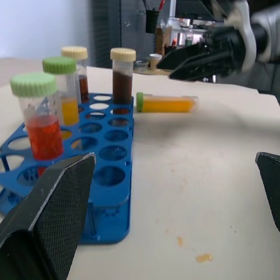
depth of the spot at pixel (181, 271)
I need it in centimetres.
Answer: Approx. 17.7 centimetres
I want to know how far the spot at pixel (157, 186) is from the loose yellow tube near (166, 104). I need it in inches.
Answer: Approx. 8.2 inches
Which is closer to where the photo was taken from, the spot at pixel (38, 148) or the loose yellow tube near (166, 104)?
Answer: The spot at pixel (38, 148)
